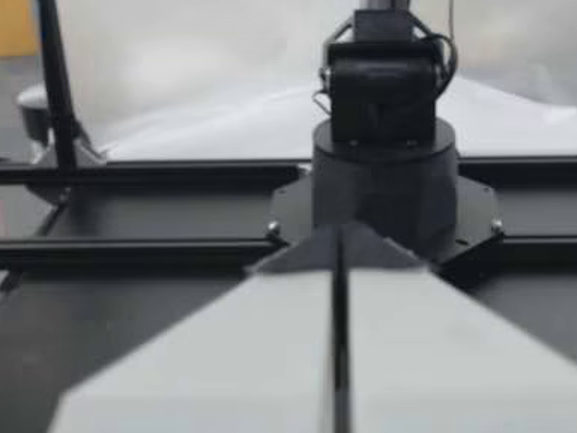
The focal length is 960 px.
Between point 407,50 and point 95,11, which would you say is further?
point 95,11

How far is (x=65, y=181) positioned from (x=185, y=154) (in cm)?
13.0

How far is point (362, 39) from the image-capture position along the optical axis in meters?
0.689

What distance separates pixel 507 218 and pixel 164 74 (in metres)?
0.425

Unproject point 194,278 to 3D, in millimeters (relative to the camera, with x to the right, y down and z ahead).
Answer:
(-77, 51, 792)

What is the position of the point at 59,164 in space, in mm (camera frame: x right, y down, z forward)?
(-236, -53, 1005)

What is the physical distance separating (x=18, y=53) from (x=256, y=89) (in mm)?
2124

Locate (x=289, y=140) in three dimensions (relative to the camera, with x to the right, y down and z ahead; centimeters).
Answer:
(0.1, -8.2, 104.9)

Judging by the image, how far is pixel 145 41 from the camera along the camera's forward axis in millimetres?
1056

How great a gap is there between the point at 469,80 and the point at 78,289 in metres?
0.597

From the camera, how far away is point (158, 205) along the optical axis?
3.048ft

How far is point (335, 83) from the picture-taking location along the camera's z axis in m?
0.693

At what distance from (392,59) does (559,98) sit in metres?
0.500

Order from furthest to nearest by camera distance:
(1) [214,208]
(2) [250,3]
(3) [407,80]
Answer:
(2) [250,3]
(1) [214,208]
(3) [407,80]

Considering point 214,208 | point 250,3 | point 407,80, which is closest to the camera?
point 407,80

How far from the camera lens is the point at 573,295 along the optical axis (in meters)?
0.741

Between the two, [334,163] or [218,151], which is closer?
[334,163]

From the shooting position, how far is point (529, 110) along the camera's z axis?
44.08 inches

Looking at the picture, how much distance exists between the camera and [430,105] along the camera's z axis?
706 mm

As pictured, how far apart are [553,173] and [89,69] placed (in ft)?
1.641

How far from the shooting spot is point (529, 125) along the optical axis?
107.5 cm

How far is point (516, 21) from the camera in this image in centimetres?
111.2

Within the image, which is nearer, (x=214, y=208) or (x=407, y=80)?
(x=407, y=80)
